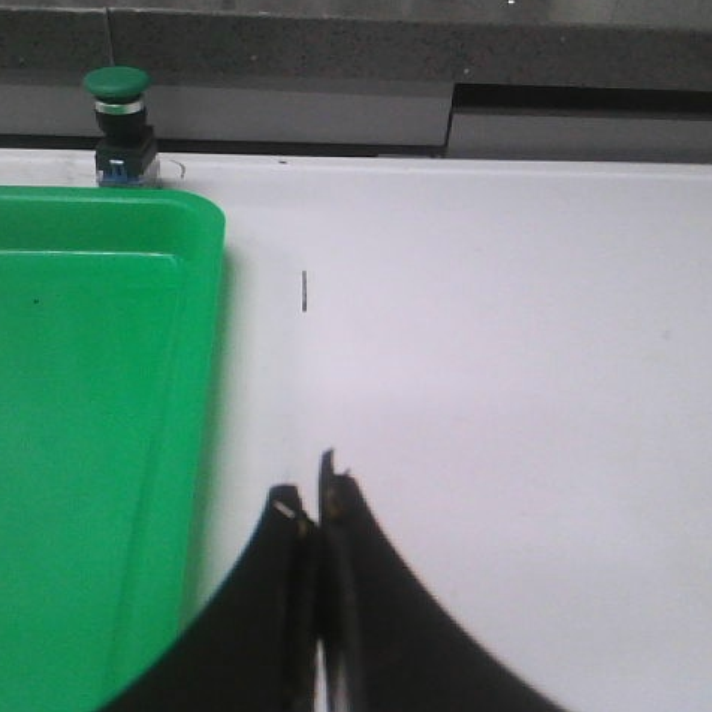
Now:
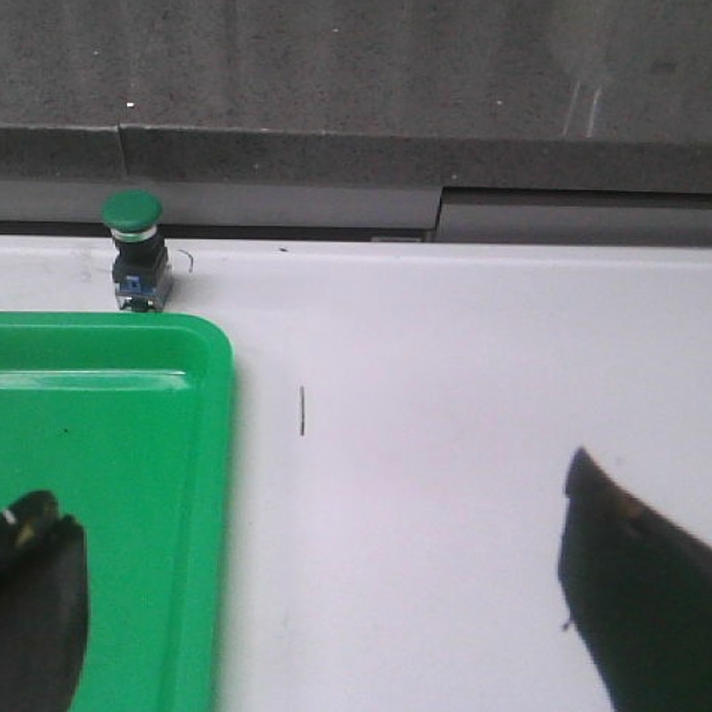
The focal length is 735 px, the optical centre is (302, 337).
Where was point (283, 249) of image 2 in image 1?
[283, 161]
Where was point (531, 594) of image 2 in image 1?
[577, 454]
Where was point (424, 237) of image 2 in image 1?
[434, 153]
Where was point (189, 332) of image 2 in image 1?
[177, 206]
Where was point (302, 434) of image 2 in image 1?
[304, 310]
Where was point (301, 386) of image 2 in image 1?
[303, 271]
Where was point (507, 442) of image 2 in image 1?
[537, 318]
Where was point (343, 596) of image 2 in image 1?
[353, 453]
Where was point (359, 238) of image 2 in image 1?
[364, 155]
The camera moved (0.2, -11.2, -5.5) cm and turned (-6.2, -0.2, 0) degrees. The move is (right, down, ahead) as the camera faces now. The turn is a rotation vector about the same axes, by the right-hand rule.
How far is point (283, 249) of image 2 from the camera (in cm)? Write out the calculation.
Match in image 1: (283, 161)
Lens distortion: small
Corrected for the turn = (283, 161) rotated by (6.2, 0.2, 0) degrees = (285, 74)
Shift in y = 74 - 249 = -175 px
Pixels from centre = 74 - 337 = -263 px
Depth = (focal length · move down - pixels from centre · move ahead) / shift = (735 · (-11.2) - (-263) · (-5.5)) / (-175) = (-8232 - 1446.5) / (-175) = -9678.5 / (-175) = 55.3 cm
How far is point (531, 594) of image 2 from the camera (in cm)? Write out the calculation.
Match in image 1: (577, 454)
Lens distortion: small
Corrected for the turn = (577, 454) rotated by (6.2, 0.2, 0) degrees = (577, 374)
Shift in y = 374 - 594 = -220 px
Pixels from centre = 374 - 337 = 37 px
Depth = (focal length · move down - pixels from centre · move ahead) / shift = (735 · (-11.2) - 37 · (-5.5)) / (-220) = (-8232 - (-203.5)) / (-220) = -8028.5 / (-220) = 36.5 cm
